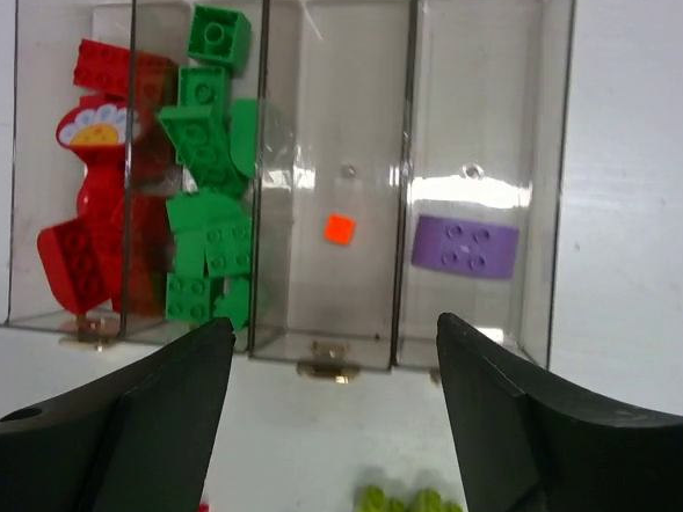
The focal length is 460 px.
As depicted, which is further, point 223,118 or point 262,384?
point 262,384

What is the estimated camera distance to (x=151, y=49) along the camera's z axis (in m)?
0.279

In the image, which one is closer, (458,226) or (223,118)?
(458,226)

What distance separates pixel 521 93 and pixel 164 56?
225 mm

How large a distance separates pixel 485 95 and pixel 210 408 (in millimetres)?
248

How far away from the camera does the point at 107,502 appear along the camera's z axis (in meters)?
0.072

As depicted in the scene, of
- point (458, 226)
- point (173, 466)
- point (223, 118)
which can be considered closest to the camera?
point (173, 466)

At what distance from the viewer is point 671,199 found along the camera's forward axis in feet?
0.875

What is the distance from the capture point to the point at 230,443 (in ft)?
1.059

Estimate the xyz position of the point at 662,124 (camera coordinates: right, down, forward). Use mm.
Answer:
(190, -78, 267)

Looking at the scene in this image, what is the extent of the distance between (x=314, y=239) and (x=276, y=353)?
0.085 meters

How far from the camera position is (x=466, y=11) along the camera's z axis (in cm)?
28.5

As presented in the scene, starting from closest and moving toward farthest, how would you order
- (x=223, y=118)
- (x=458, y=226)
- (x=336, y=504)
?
(x=458, y=226)
(x=223, y=118)
(x=336, y=504)

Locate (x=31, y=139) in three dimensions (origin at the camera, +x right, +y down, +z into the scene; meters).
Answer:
(-0.231, -0.087, 0.344)

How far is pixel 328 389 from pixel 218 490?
113mm

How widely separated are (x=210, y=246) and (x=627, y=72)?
0.270 meters

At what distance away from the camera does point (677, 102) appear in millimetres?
265

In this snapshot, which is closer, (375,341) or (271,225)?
(271,225)

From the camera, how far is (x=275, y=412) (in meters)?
0.316

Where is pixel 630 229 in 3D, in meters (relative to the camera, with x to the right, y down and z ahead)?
(0.174, -0.016, 0.271)

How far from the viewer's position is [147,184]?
285 millimetres

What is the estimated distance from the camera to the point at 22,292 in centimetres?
34.9

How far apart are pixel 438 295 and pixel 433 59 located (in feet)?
0.491
